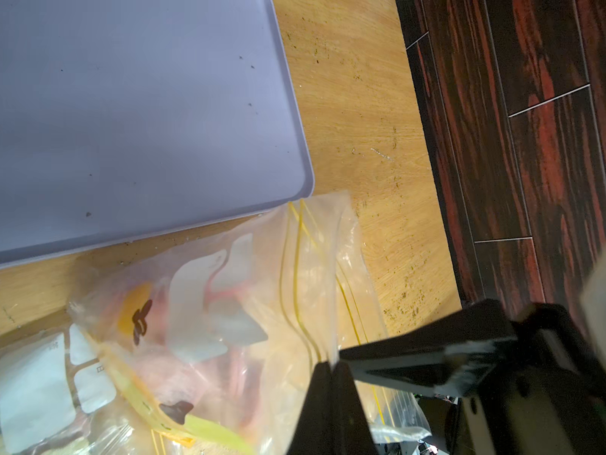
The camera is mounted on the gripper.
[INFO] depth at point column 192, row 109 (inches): 10
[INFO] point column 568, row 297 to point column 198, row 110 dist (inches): 27
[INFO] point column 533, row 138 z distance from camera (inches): 17
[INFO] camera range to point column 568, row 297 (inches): 17
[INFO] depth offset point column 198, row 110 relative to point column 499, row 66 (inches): -7
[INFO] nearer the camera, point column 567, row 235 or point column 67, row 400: point column 67, row 400
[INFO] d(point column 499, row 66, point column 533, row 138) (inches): 6
